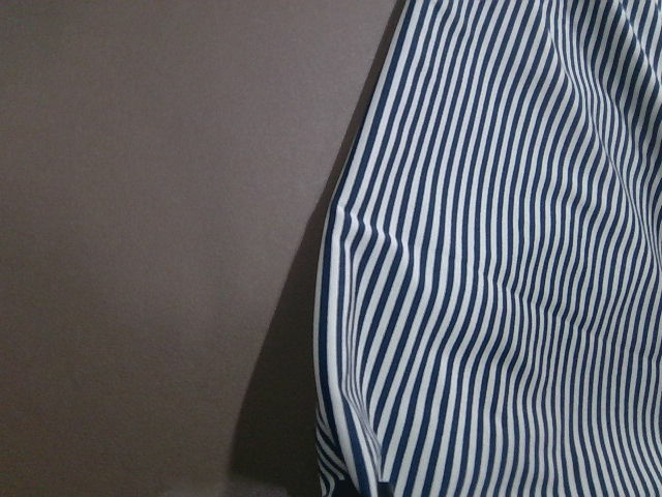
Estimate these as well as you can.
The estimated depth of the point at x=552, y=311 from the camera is 22.7 cm.
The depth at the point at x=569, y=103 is 25.4 cm.
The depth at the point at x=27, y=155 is 15.1 cm.
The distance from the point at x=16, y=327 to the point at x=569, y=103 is 26.6 cm.
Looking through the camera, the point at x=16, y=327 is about 14.2 cm away.
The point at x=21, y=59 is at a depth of 15.4 cm.
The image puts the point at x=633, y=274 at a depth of 25.7 cm.
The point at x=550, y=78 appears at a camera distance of 25.3 cm.
